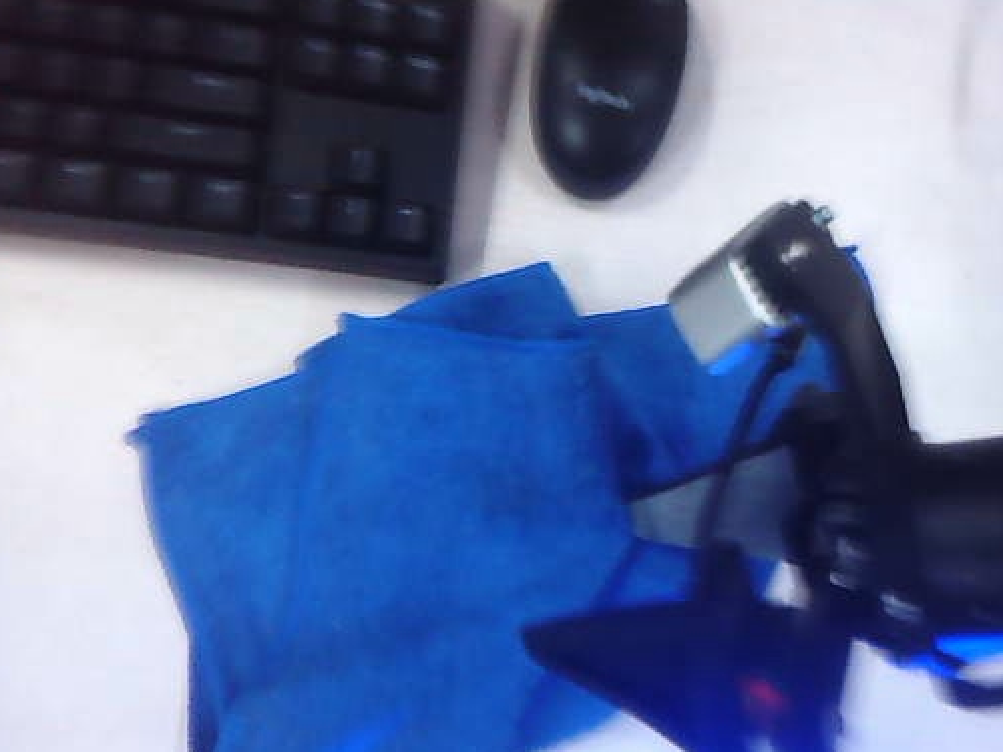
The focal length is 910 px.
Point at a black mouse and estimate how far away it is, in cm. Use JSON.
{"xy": [612, 69], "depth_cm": 36.6}
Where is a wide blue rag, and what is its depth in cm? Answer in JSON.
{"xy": [382, 541], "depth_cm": 32.5}
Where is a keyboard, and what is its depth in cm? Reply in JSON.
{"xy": [222, 99], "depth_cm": 33.4}
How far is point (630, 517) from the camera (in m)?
0.33
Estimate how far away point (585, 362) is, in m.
0.33
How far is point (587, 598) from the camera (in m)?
0.33
